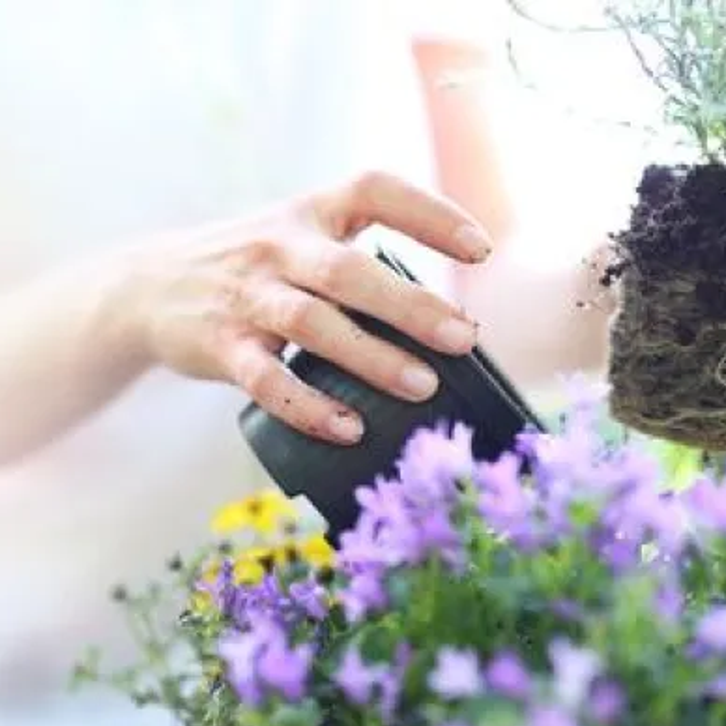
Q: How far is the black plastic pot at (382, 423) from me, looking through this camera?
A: 939 mm
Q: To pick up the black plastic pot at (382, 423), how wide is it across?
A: 95 mm
